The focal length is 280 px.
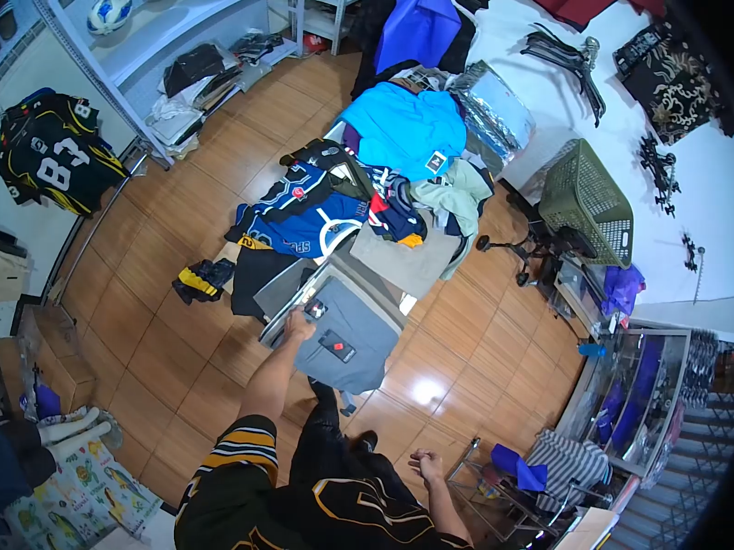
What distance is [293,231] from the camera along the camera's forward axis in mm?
868

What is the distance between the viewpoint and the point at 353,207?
0.971 m

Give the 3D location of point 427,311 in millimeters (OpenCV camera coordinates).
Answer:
(326, 193, 1489)

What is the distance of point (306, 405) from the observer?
4.159 feet

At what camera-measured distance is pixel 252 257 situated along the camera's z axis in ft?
2.848

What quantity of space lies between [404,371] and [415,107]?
1304mm

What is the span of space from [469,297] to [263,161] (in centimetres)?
138.5

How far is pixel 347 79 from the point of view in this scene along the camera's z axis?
1.589 meters

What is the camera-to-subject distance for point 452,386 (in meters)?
1.499

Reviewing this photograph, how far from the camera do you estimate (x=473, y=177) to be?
98.1 centimetres

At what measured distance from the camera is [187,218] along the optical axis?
1.272m

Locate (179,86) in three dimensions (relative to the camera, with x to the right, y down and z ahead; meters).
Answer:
(-0.942, -1.013, 0.980)

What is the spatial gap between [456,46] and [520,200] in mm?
1008

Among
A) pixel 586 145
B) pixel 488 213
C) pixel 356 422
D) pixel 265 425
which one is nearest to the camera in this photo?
pixel 265 425

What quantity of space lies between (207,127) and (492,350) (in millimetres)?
2211

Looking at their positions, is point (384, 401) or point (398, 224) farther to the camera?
point (384, 401)

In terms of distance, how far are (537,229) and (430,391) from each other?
3.507 feet

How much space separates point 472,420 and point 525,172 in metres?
1.555

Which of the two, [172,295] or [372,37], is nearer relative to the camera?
[372,37]

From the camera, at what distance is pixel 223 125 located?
1401 mm

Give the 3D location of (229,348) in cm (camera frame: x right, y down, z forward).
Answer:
(-69.6, 37.7, 128.5)

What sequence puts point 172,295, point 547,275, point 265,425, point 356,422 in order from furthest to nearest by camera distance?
point 547,275, point 356,422, point 172,295, point 265,425
